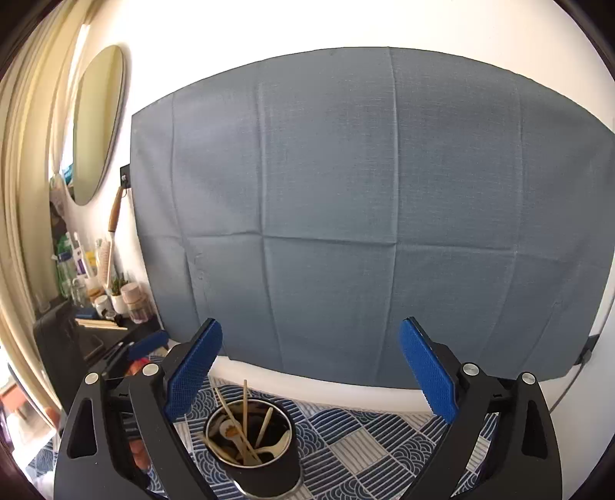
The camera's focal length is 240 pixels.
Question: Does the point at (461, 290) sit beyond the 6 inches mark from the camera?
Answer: Yes

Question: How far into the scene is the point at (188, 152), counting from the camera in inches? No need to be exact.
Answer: 15

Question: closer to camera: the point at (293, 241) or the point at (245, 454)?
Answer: point at (245, 454)

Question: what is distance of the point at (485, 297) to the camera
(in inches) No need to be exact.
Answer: 12

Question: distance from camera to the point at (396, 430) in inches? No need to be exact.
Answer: 13

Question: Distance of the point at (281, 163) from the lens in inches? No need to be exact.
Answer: 13

